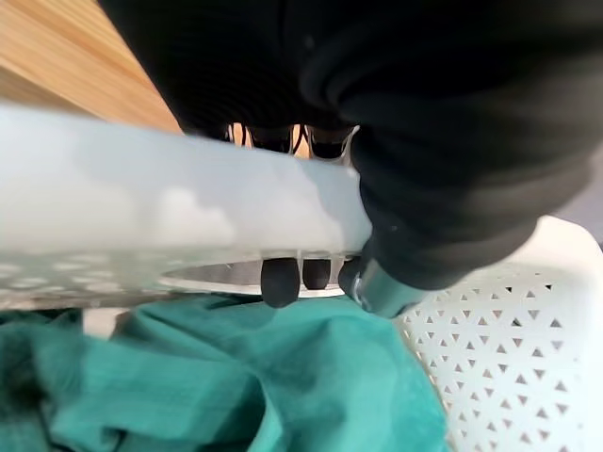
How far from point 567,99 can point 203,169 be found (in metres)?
0.065

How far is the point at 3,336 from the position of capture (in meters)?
0.123

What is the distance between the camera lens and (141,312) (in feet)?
0.437

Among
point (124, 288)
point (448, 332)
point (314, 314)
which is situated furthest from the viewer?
point (448, 332)

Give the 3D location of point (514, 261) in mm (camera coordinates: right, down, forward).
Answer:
(87, 8, 125)

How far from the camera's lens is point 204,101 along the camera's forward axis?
0.230ft

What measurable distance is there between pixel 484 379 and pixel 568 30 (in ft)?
0.668

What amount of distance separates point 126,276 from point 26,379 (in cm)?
7.7

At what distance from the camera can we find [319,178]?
3.15 inches

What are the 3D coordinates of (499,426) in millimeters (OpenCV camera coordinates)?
(116, 111, 178)

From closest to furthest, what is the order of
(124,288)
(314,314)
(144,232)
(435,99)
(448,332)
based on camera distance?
1. (435,99)
2. (144,232)
3. (124,288)
4. (314,314)
5. (448,332)

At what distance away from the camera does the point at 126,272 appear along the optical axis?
92 millimetres

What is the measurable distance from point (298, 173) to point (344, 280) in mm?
51

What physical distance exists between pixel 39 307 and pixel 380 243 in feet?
0.489

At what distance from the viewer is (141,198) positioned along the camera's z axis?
62 millimetres

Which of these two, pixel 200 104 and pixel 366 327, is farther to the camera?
pixel 366 327

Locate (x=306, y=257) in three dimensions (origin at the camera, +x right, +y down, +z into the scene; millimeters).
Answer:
(0, 5, 101)

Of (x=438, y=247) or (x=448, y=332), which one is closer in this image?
(x=438, y=247)

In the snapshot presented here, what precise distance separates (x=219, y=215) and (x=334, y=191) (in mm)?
32

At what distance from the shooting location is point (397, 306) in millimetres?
95

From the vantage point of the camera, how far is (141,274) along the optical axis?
0.098 metres

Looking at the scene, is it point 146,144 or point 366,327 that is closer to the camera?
point 146,144

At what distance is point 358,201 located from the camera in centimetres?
8.5
